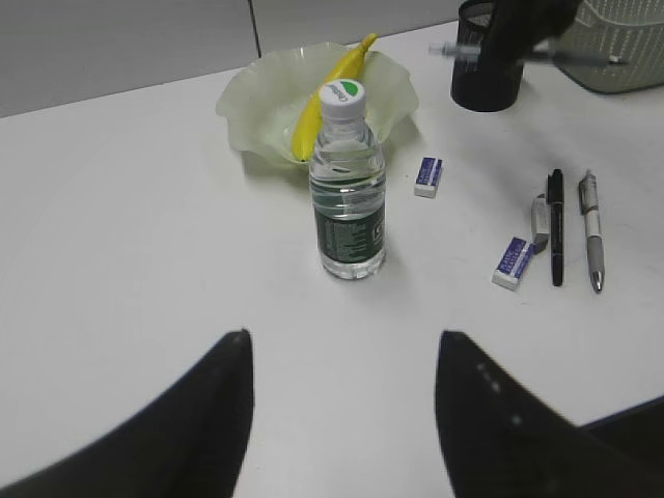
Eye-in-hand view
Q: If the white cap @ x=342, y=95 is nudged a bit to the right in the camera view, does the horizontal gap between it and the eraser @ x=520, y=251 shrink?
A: yes
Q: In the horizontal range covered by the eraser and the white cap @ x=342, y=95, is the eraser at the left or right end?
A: right
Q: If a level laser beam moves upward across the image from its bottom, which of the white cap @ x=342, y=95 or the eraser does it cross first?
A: the eraser
